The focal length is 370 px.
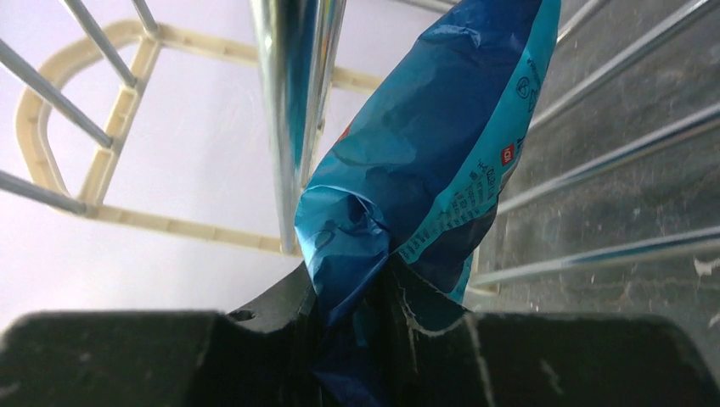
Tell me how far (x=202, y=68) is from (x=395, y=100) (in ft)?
2.206

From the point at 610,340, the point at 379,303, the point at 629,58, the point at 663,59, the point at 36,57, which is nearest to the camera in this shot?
the point at 610,340

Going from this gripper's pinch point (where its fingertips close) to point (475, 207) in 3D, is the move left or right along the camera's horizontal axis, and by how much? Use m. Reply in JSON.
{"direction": "right", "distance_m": 0.042}

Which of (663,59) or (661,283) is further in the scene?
(663,59)

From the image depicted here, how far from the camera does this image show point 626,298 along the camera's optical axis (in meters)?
0.198

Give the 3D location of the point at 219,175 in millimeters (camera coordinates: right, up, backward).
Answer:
(-264, 55, -697)

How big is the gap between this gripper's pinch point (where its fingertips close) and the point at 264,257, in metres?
0.606

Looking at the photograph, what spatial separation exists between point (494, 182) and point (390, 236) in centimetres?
4.8

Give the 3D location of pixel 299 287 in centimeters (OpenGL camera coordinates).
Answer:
(-1.5, -2.1, -9.4)

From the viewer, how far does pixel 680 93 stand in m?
0.191

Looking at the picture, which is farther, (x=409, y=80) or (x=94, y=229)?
(x=94, y=229)

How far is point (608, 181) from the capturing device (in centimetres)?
22.7

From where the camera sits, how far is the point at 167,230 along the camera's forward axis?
291 mm

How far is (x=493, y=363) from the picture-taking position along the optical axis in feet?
0.101

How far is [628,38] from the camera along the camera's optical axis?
234 millimetres

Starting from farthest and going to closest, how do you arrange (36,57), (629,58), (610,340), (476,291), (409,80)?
1. (36,57)
2. (476,291)
3. (629,58)
4. (409,80)
5. (610,340)

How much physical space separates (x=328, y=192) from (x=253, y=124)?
2.091 ft

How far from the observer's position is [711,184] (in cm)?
16.7

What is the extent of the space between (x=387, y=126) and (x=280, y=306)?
0.198ft

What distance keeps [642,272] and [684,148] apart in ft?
0.218

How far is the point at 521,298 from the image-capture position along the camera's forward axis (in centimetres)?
28.9

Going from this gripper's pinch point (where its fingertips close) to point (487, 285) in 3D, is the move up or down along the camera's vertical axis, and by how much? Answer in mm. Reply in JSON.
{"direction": "down", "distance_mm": 59}

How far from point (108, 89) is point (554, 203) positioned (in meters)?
0.745

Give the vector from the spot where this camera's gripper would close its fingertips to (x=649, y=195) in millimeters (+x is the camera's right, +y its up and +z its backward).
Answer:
(160, 22, -48)

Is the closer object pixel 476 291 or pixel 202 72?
pixel 476 291

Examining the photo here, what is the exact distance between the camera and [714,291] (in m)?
0.158

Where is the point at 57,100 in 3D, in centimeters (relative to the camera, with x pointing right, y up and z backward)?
(-19.3, 6.7, -23.3)
